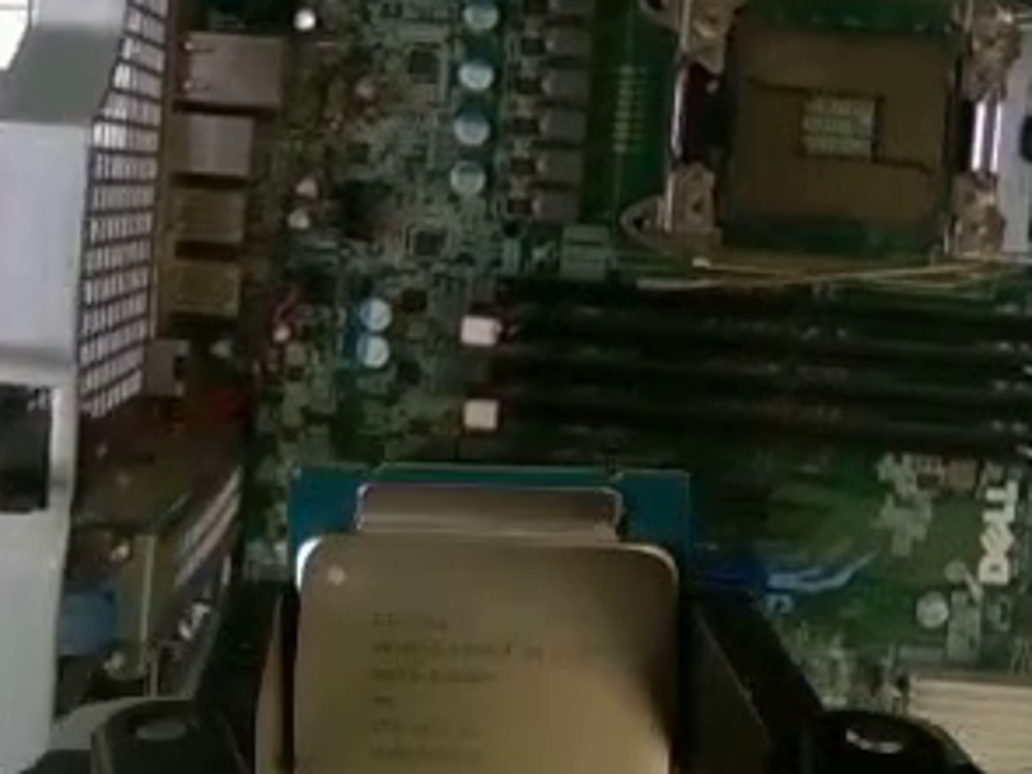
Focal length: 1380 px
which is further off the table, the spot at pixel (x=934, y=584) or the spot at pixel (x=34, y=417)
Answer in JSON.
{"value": "spot at pixel (x=34, y=417)"}

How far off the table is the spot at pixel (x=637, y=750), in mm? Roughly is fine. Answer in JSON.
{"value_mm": 229}

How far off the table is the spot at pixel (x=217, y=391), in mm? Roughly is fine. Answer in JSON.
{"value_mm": 20}

